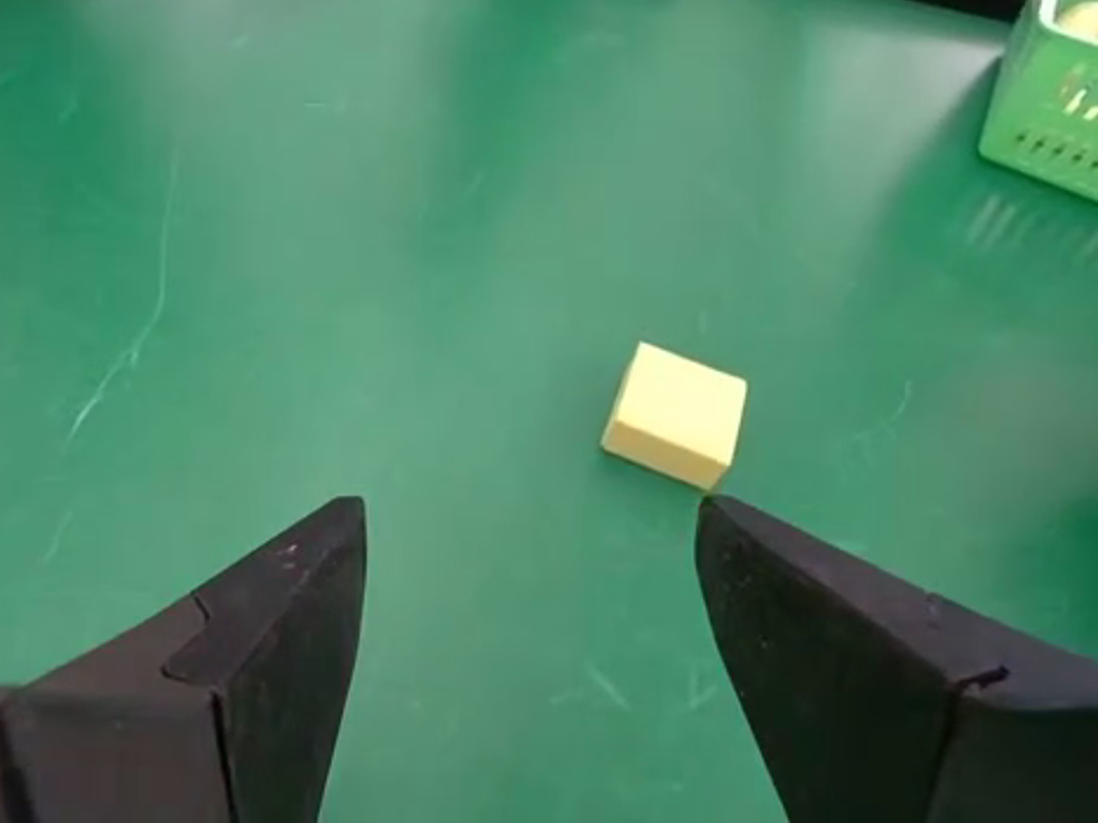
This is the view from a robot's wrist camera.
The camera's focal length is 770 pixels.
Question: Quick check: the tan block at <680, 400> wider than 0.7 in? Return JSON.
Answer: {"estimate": true}

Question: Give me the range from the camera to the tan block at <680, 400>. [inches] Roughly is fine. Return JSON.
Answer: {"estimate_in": 8}

